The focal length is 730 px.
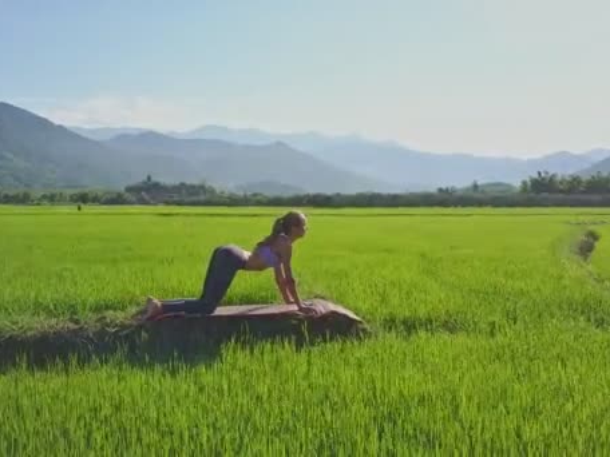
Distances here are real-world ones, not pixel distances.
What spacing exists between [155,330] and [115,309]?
1345mm

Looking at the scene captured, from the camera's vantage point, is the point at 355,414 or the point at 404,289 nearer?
the point at 355,414

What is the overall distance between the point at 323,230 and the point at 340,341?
56.5 ft

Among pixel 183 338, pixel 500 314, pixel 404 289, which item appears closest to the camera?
pixel 183 338

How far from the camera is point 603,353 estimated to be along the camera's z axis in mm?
5463

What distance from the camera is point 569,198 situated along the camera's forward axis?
187 ft

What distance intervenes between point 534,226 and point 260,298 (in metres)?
19.5

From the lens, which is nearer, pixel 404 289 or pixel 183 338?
pixel 183 338

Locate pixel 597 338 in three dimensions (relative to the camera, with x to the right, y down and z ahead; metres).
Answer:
(2.38, 0.90, 6.05)

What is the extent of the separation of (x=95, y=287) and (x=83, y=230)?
13904 mm

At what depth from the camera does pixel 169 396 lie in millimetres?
4159

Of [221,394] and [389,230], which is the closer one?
[221,394]

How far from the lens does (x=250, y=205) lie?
6063cm

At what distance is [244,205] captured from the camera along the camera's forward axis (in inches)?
2375

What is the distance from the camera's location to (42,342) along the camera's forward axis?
5.93 m

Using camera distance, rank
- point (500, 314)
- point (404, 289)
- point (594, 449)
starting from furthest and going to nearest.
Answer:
point (404, 289) → point (500, 314) → point (594, 449)

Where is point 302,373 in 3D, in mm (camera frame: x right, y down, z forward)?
(-14, 940, 4723)

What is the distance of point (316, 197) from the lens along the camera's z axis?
2194 inches

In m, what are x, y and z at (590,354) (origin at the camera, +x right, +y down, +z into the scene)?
(2.09, 0.93, 5.44)

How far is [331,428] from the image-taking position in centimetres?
363

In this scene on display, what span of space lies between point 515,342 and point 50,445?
12.4ft

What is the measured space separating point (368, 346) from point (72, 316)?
2780 millimetres

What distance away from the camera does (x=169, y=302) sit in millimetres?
5915
